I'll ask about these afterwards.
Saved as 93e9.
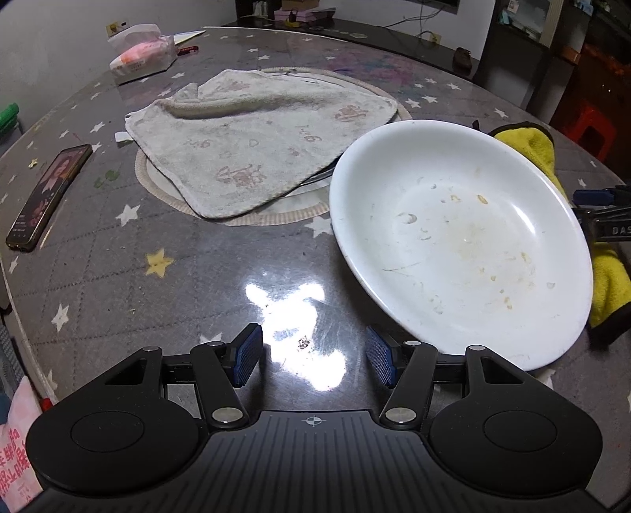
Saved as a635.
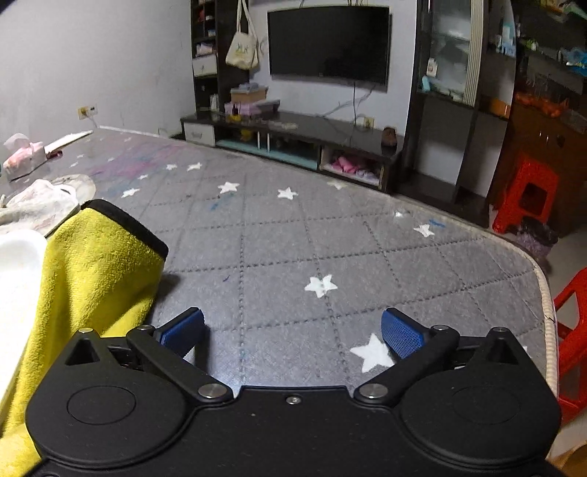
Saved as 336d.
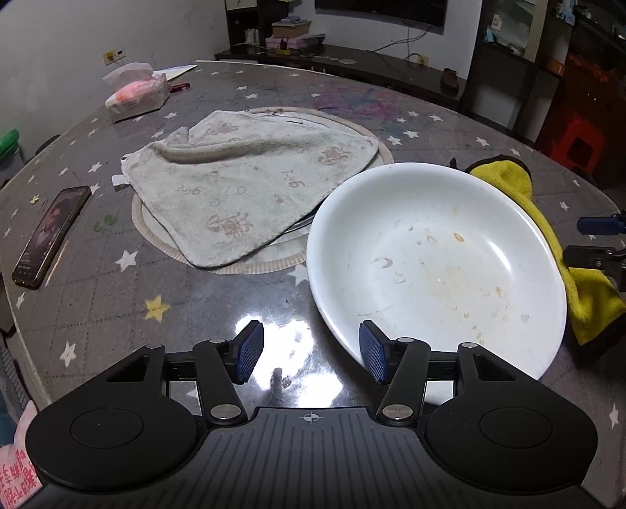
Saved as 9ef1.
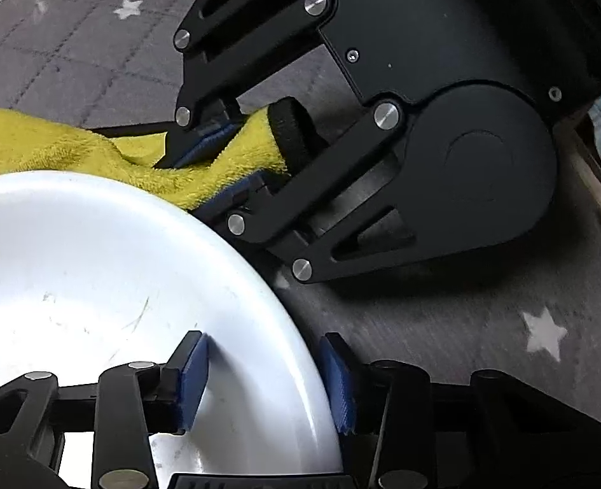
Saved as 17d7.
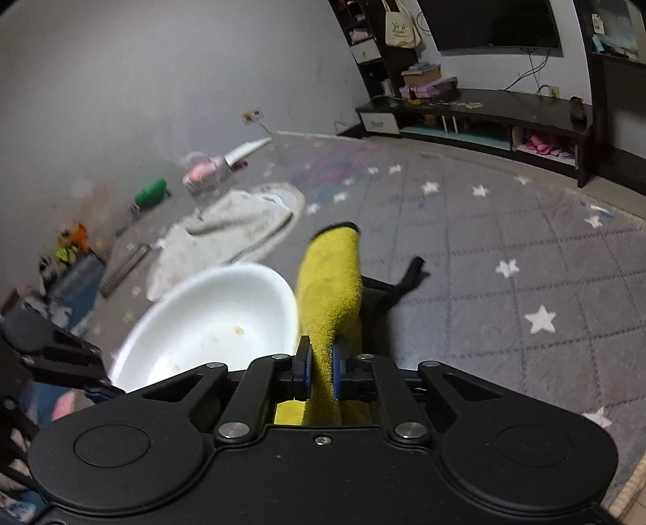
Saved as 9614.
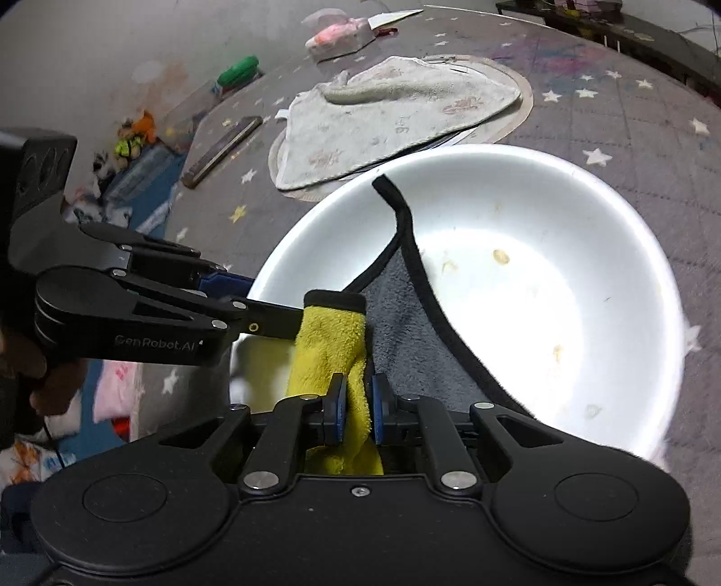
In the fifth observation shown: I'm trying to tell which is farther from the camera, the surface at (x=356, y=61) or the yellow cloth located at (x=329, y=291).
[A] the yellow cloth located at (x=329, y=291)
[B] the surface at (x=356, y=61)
[B] the surface at (x=356, y=61)
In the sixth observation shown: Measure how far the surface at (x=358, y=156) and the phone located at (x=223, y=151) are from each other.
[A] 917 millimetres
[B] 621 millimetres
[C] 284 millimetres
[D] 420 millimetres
[C] 284 millimetres
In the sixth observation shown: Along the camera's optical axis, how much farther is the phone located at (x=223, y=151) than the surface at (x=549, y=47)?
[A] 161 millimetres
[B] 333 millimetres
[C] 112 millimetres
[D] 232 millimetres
[A] 161 millimetres
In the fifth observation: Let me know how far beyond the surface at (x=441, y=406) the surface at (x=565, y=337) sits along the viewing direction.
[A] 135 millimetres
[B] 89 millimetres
[B] 89 millimetres
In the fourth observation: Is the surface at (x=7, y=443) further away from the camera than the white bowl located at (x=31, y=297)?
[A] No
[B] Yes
[A] No
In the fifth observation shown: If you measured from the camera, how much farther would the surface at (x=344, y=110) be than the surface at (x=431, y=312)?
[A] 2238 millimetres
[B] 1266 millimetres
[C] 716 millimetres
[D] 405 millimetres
[A] 2238 millimetres
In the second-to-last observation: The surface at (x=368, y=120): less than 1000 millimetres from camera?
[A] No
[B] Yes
[A] No
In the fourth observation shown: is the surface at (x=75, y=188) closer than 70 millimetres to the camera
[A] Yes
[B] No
[B] No
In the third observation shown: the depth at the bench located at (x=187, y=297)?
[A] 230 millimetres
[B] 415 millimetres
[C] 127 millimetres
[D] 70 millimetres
[A] 230 millimetres
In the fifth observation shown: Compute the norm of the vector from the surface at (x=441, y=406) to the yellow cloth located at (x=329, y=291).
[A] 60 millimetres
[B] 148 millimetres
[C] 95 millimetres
[C] 95 millimetres
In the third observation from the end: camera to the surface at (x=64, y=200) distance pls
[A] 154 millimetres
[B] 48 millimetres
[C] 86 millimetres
[A] 154 millimetres
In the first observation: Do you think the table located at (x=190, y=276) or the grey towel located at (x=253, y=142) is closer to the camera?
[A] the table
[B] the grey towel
[A] the table
